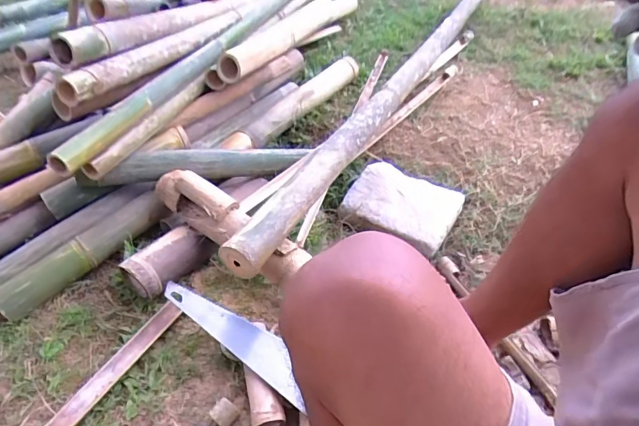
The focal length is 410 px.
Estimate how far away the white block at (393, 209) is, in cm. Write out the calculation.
Edges: (349, 187), (451, 228)
Actual size ≈ 27.1 cm
Size in the image = √((451 − 349)² + (228 − 187)²) = 110 px
Depth = focal length × actual size ÷ size in the image = 410 × 27.1 ÷ 110 = 101.0 cm
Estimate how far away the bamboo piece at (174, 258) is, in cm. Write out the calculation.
Edges: (132, 288), (206, 238)
Actual size ≈ 20.1 cm
Size in the image = √((206 − 132)² + (288 − 238)²) = 89 px
Depth = focal length × actual size ÷ size in the image = 410 × 20.1 ÷ 89 = 92.6 cm
